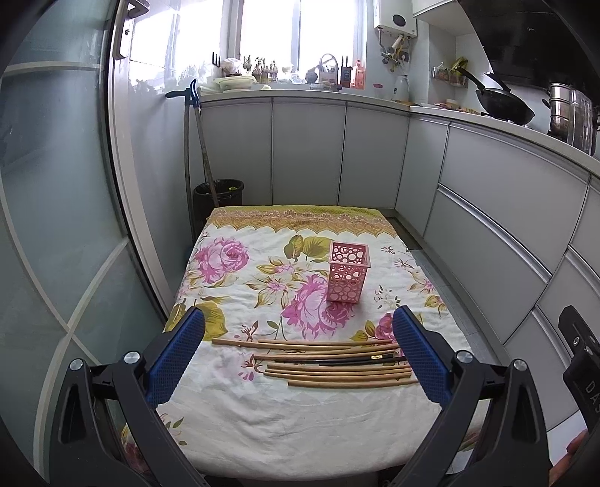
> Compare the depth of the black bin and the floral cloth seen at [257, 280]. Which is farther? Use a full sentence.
In this photo, of the black bin and the floral cloth seen at [257, 280], the more distant one is the black bin.
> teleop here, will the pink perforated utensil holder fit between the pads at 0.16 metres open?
yes
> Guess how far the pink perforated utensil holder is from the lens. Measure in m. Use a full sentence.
The range from the camera to the pink perforated utensil holder is 0.410 metres.
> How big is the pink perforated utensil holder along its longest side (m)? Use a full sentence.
At full length, the pink perforated utensil holder measures close to 0.121 metres.
